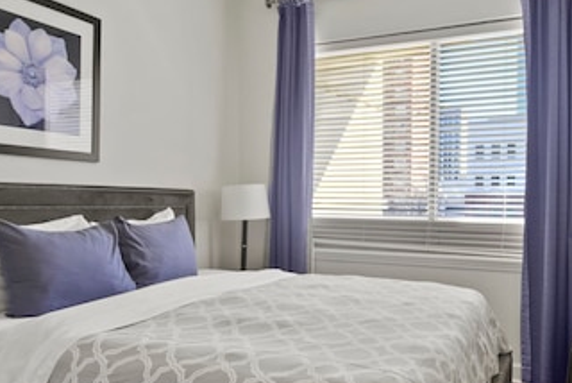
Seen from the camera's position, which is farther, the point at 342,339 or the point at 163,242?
the point at 163,242

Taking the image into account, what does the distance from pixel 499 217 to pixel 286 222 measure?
1.55 m

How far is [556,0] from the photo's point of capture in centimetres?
318

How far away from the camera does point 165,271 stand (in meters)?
2.99

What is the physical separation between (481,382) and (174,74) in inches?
113

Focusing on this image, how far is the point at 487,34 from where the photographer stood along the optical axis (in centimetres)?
356

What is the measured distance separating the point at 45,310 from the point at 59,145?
1.14 m

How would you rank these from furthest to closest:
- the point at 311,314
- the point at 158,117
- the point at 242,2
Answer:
the point at 242,2 > the point at 158,117 > the point at 311,314

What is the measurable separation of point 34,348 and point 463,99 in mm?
2948

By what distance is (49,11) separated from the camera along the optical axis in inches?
119

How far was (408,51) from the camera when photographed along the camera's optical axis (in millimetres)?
3885

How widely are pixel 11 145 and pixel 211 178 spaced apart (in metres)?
1.65

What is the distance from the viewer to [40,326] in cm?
196

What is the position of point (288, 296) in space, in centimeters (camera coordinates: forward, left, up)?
(252, -2, -48)

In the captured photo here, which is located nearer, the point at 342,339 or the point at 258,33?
the point at 342,339

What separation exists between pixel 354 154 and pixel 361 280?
4.55 feet

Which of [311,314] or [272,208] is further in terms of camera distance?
[272,208]

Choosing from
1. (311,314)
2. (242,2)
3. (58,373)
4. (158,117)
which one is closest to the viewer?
(58,373)

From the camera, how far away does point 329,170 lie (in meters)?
4.20

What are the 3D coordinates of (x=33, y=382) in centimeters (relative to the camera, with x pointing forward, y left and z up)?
(180, 79, -60)

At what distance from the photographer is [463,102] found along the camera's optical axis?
3.65m

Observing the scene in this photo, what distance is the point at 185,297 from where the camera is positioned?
8.03 feet

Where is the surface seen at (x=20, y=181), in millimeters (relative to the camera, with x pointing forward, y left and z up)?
(2960, 1361, 51)
